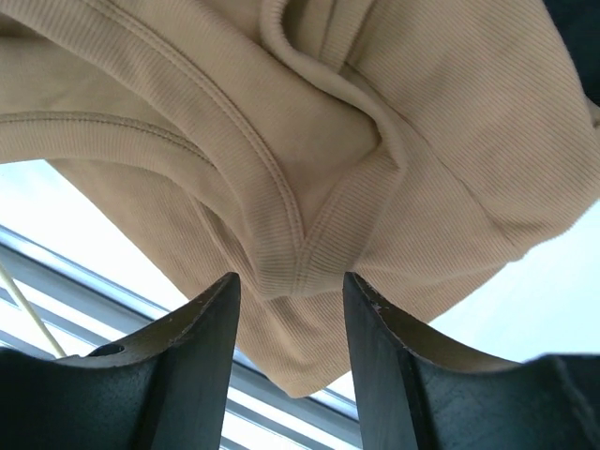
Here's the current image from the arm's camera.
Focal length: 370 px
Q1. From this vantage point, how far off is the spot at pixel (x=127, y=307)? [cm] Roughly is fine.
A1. 23

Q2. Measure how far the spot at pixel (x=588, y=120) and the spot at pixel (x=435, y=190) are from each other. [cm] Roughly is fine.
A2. 6

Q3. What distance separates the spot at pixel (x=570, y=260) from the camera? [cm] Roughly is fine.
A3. 20

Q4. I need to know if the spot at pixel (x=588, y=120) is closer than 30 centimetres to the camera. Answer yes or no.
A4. Yes

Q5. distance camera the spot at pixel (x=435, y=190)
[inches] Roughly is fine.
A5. 7

